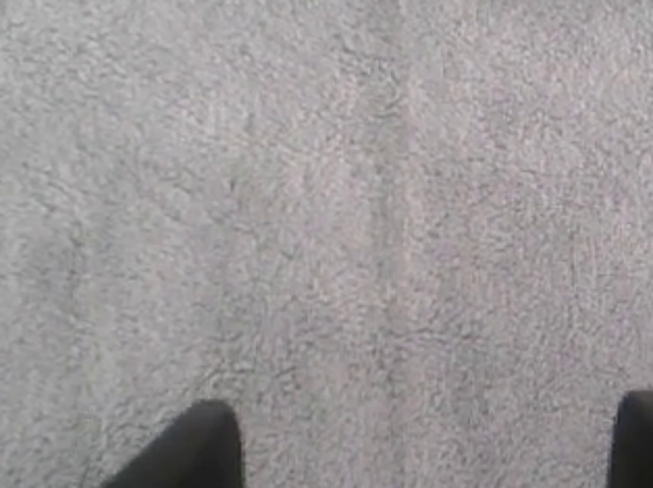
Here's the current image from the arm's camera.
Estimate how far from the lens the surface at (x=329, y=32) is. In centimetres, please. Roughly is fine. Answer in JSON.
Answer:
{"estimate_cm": 24}
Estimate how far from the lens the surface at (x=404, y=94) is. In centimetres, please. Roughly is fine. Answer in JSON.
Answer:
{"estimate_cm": 23}
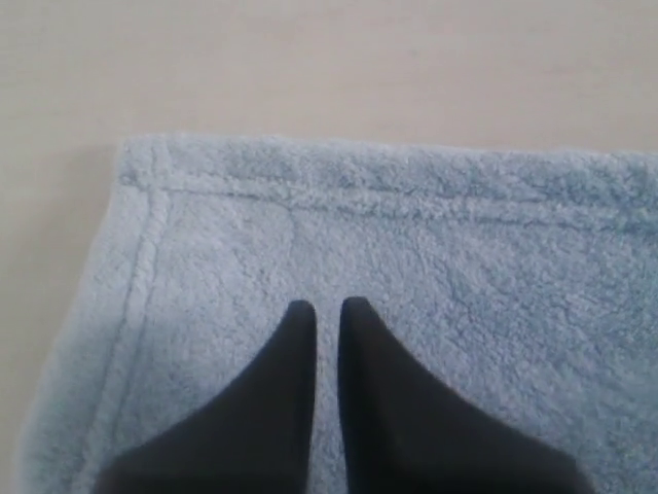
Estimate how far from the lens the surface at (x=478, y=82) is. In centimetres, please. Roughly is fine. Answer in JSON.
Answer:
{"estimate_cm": 17}
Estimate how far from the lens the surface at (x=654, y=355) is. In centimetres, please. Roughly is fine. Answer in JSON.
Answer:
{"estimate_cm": 14}
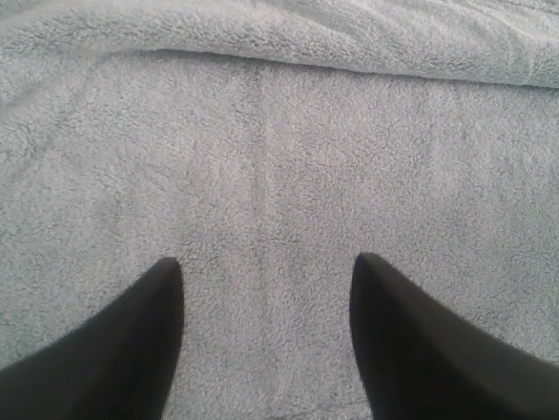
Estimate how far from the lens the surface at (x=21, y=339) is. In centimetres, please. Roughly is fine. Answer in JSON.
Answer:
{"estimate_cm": 19}
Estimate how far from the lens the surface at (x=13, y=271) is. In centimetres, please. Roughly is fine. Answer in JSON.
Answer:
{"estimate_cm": 19}
